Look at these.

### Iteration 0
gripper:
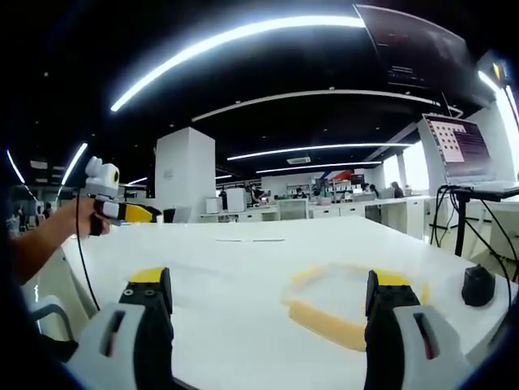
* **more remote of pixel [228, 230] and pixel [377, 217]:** Pixel [377, 217]
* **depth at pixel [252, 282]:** 0.30 meters
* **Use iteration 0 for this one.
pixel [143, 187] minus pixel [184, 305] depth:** 4.57 meters

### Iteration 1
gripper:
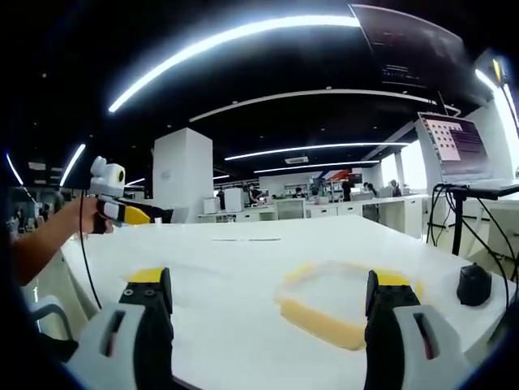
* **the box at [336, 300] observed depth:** 0.20 meters
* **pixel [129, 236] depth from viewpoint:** 0.76 meters
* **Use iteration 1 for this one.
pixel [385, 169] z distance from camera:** 4.93 meters

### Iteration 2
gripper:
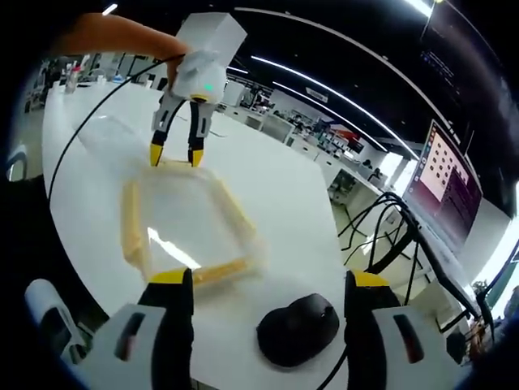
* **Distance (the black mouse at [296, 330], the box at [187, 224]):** 0.17 meters
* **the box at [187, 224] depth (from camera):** 0.19 meters
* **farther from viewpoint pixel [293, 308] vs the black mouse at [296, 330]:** Pixel [293, 308]
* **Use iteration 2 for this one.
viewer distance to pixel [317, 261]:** 0.25 meters
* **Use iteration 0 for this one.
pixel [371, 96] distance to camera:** 2.36 meters
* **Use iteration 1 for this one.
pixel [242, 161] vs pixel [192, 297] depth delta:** 5.44 meters
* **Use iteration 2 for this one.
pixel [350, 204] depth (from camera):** 3.09 meters
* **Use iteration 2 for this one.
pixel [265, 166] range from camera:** 0.53 meters
